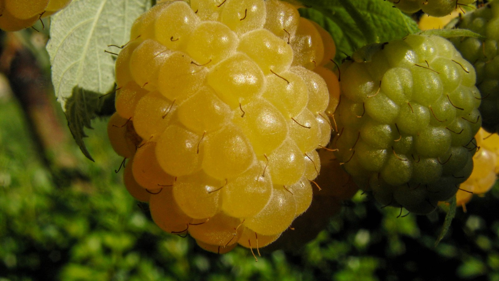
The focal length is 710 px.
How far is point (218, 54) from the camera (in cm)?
6.2
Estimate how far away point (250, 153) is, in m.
0.06
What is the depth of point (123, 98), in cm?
6.4
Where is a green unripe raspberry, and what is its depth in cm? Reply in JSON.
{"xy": [409, 122], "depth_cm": 6.9}
